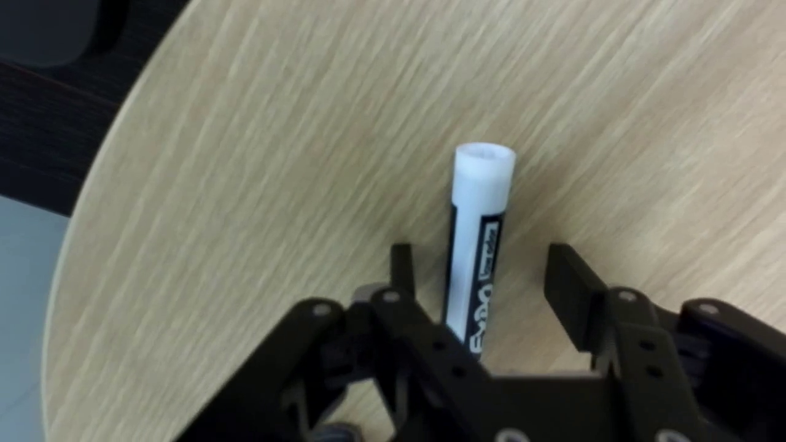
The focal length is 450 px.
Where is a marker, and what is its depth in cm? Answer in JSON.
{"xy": [484, 158], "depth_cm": 13.8}
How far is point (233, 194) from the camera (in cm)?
15.5
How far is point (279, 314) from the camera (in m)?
0.178
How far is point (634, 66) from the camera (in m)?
0.138
